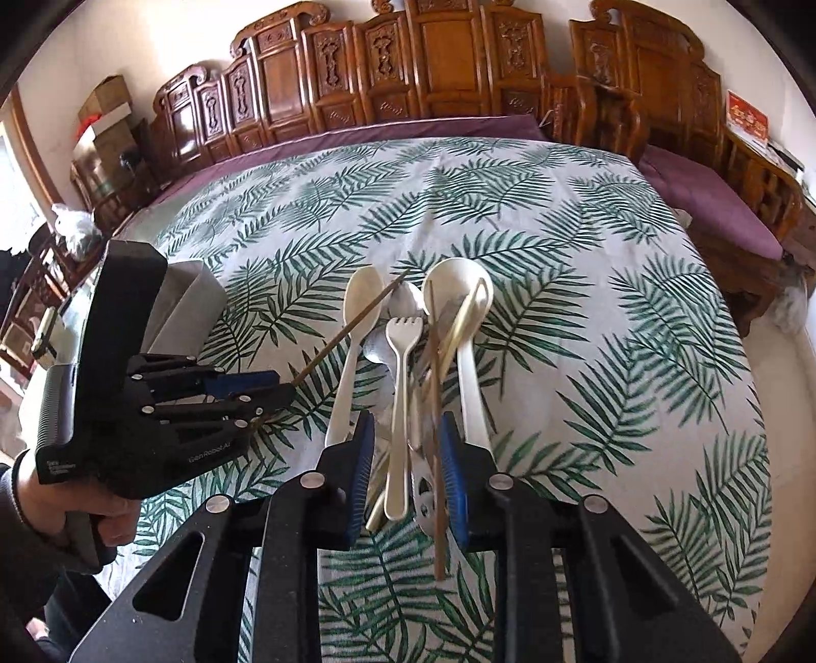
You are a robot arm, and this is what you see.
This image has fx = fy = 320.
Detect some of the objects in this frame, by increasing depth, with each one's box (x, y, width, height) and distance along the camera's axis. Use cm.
- white plastic fork: [384, 317, 39, 204], 21.3 cm
- white plastic spoon: [422, 258, 72, 194], 24.3 cm
- white plastic spoon: [325, 266, 59, 180], 25.6 cm

